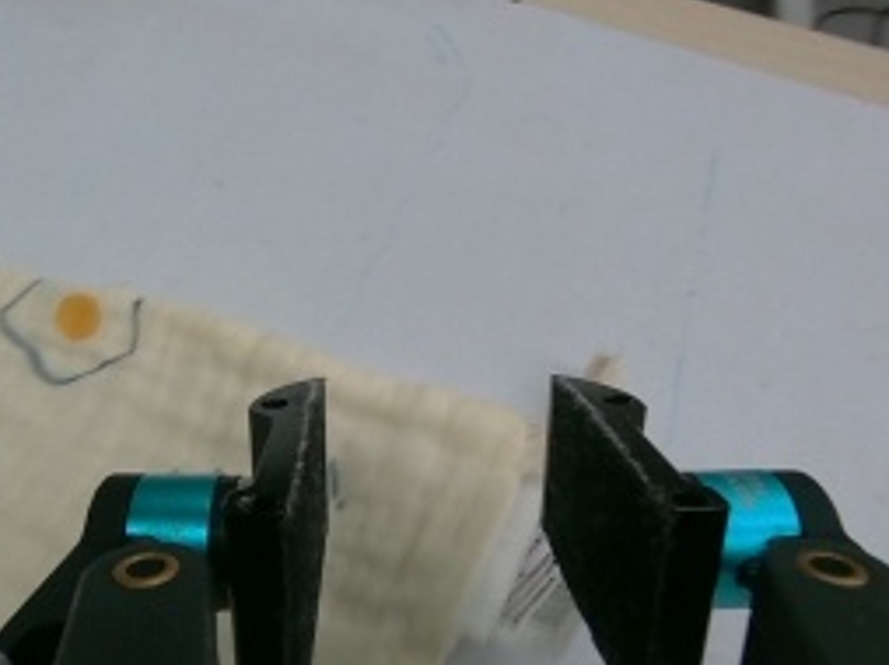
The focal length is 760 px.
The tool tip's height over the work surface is 3.4 centimetres.
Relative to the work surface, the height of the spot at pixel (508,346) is 0.0 centimetres.
